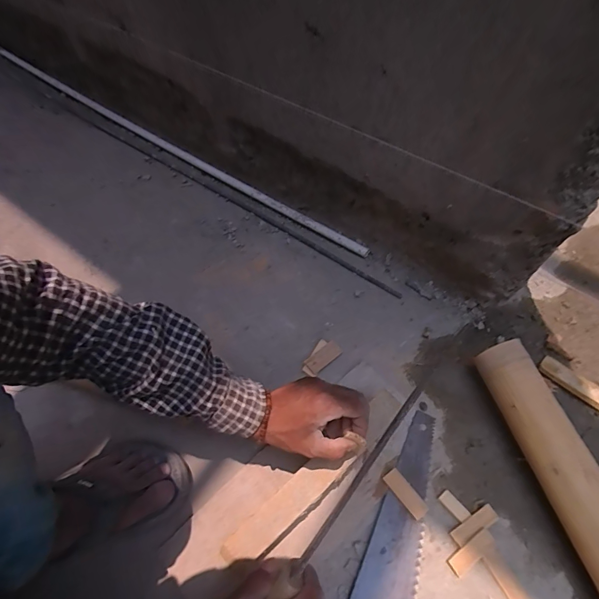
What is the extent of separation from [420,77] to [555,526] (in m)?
0.562

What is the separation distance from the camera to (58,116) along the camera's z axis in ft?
3.126

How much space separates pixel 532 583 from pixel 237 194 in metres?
0.761

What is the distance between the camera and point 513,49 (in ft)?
1.119

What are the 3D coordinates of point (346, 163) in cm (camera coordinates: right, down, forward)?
(6.9, -20.0, 55.9)

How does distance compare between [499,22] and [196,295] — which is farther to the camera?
[196,295]

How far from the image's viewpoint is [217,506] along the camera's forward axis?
48.3 cm

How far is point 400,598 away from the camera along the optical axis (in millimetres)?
428

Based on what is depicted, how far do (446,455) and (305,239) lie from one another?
1.403 ft

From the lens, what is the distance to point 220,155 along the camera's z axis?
0.750 metres

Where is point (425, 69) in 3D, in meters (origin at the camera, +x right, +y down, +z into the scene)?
(0.130, -0.239, 0.401)

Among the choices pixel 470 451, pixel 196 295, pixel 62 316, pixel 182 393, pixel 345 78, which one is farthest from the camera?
pixel 196 295

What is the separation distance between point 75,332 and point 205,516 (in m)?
0.313

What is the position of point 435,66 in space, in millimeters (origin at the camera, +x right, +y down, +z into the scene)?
(139, -238, 395)

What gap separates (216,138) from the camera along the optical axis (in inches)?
28.55

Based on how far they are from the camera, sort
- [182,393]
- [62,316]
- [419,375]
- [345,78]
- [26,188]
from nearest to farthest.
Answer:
[62,316] < [182,393] < [345,78] < [419,375] < [26,188]

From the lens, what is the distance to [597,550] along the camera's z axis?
416 mm

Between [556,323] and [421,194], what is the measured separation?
0.327 m

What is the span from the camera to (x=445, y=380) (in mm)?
570

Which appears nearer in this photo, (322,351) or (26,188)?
(322,351)

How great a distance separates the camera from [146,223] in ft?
2.425

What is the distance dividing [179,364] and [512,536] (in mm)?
464

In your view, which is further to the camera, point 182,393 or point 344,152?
point 344,152
